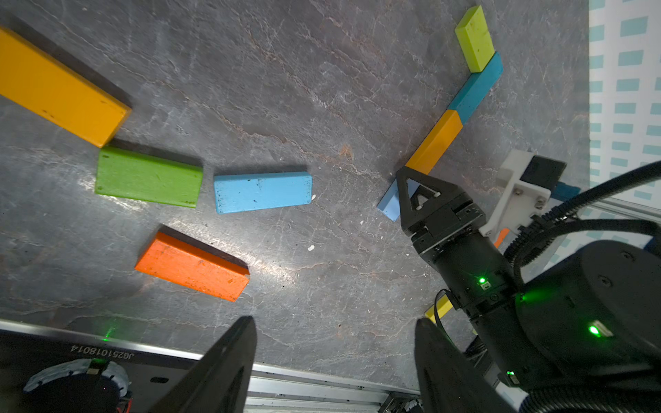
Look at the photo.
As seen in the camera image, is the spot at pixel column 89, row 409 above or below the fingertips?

Below

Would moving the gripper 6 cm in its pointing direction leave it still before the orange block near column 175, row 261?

Yes

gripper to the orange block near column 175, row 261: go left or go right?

Left

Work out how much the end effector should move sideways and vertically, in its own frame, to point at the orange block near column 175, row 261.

Left: 13.3 cm / down: 4.3 cm

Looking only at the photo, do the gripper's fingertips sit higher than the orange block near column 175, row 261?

No

